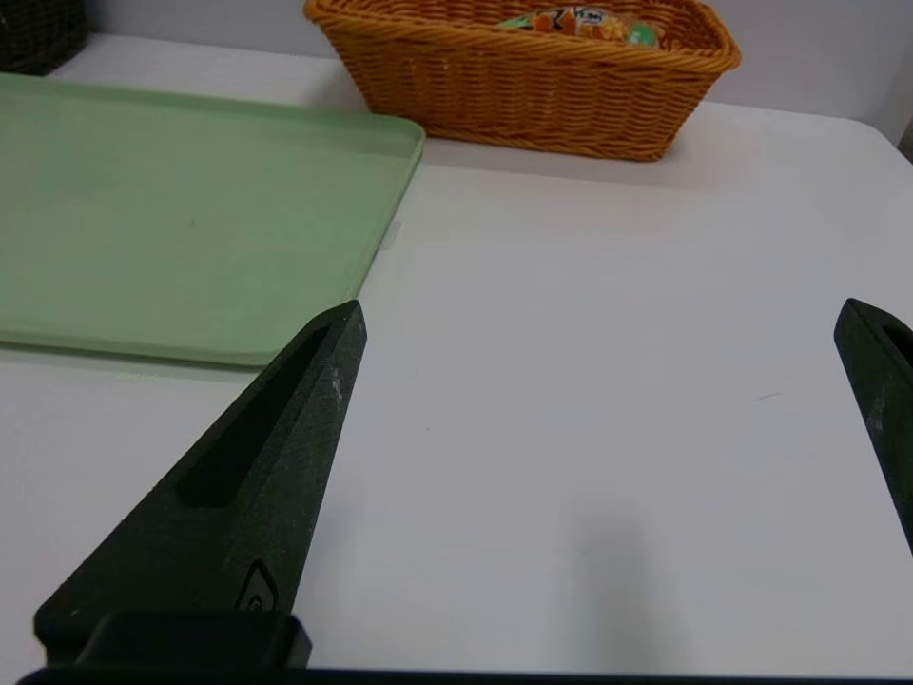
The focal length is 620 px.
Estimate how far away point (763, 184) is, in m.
0.46
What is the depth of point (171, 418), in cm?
24.0
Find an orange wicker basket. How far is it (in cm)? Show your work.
Position in the image: (499, 87)
Edges: (354, 80), (715, 80)
Size in pixels = 715 - 354 = 361 px
Actual size: about 24.9 cm
Distance = focal length * actual size / size in pixels = 620 * 24.9 / 361 = 42.8 cm
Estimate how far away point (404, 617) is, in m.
0.19
